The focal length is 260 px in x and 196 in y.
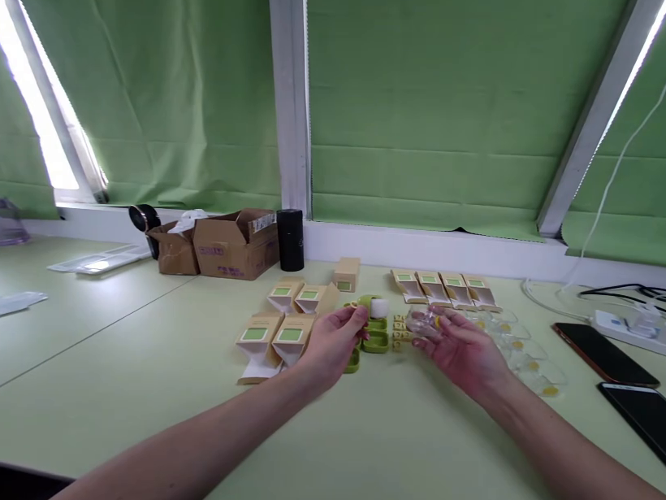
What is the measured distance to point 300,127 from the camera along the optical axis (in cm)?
68.1

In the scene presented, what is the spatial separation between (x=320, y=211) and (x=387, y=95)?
47.1cm

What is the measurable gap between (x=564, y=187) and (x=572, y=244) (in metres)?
0.210

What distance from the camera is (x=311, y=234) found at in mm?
802

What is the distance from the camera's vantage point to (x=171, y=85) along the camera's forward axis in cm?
71.8

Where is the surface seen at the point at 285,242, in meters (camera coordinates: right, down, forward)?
(-0.122, -0.029, 0.705)

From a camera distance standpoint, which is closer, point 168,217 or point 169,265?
point 169,265

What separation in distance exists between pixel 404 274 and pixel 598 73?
0.764m

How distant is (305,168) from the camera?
74.9 centimetres

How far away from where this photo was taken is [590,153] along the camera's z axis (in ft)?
1.814

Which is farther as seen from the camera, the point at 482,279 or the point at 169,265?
the point at 169,265

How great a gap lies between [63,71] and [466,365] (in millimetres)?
1378

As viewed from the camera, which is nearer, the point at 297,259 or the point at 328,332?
the point at 328,332

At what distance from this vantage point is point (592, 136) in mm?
527

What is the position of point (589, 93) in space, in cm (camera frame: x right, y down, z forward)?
(60.1, -48.7, 50.0)

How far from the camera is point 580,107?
52.7 centimetres

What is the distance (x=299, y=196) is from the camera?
0.798 meters

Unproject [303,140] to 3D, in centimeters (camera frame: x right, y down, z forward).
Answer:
(-8.2, -40.5, 70.1)

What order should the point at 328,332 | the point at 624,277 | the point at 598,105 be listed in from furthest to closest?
the point at 624,277, the point at 598,105, the point at 328,332

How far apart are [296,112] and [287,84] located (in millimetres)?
81

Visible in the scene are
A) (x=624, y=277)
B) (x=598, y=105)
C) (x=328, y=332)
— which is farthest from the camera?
(x=624, y=277)

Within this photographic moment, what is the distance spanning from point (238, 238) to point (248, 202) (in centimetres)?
30.0

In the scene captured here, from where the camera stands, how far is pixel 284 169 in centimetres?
75.0
